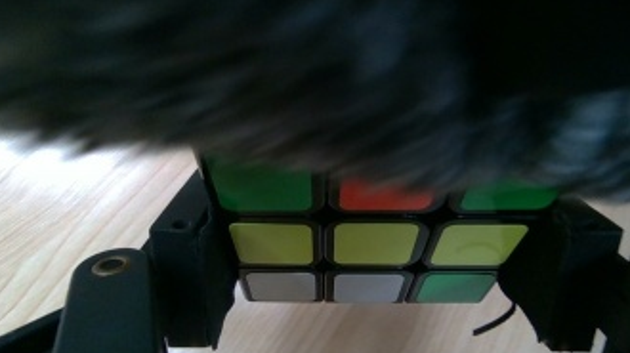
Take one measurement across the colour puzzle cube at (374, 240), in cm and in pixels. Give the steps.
True size ≈ 5.8 cm
Endpoints: (227, 228), (513, 253)
Size in the image = √((513 - 227)² + (253 - 228)²) = 287 px
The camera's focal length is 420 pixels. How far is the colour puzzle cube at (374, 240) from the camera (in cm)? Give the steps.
Depth = focal length · true size / size in the image = 420 · 5.8 / 287 = 8.5 cm
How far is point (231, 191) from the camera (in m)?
0.073
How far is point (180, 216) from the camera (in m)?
0.076
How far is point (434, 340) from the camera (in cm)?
14.6
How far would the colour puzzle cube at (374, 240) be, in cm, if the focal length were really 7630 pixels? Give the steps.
Depth = focal length · true size / size in the image = 7630 · 5.8 / 287 = 154.2 cm
